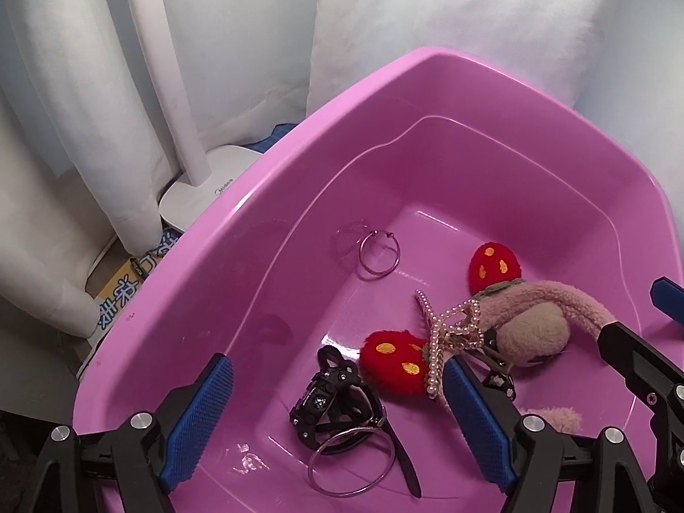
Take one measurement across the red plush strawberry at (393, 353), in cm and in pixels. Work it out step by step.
True span ≈ 5.4 cm
Opposite edges: (392, 396), (394, 330)
Span in the image = √((394 - 392)² + (396 - 330)²) = 66 px
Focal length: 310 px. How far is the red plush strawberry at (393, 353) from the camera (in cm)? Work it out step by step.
Depth = focal length · true span / span in the image = 310 · 5.4 / 66 = 25.4 cm
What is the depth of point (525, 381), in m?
0.252
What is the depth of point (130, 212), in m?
0.250
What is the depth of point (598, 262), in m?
0.218
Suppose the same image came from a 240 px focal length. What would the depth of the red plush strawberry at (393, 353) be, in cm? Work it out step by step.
Depth = focal length · true span / span in the image = 240 · 5.4 / 66 = 19.6 cm
